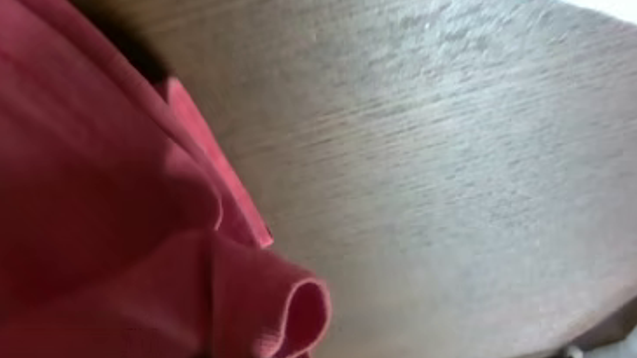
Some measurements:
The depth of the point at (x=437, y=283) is 9 inches.
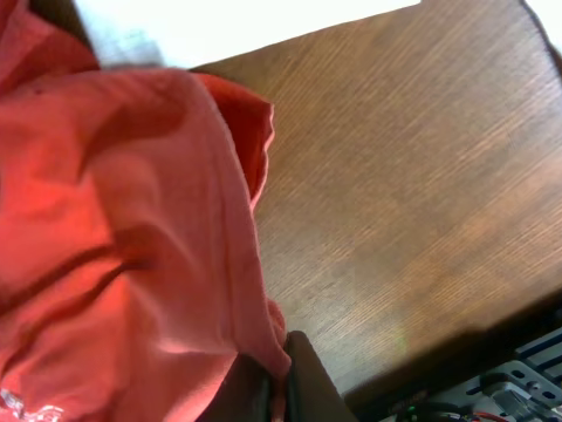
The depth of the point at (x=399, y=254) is 11 inches.
